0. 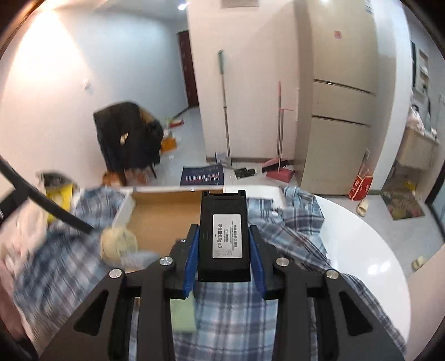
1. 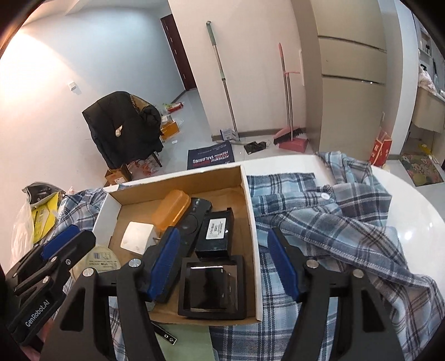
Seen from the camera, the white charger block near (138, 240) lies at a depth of 8 inches.
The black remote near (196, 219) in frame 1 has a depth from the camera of 9 inches.
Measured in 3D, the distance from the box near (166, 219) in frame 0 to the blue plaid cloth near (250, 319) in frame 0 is 11 inches.
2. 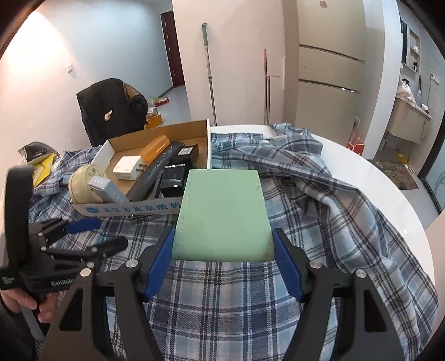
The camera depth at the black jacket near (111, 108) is 44 inches.
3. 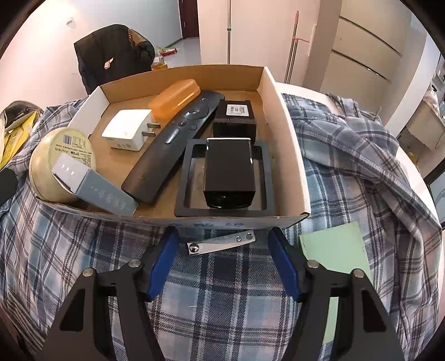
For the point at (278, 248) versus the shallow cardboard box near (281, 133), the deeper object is the shallow cardboard box near (281, 133).
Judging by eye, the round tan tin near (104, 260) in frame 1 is 6 inches from the camera.
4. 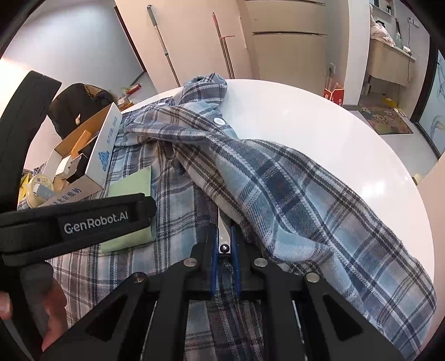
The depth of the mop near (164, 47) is 41 inches.
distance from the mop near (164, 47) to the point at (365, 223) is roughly 66 inches
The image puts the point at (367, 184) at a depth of 5 inches.
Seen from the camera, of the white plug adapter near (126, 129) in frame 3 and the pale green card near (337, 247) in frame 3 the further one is the white plug adapter.
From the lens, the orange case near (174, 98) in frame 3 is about 6 inches away.
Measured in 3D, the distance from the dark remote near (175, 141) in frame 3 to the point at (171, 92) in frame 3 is 3 inches.
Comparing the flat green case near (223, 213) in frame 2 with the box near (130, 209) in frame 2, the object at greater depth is the box.
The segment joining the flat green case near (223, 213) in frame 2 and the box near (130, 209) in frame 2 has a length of 6 inches.
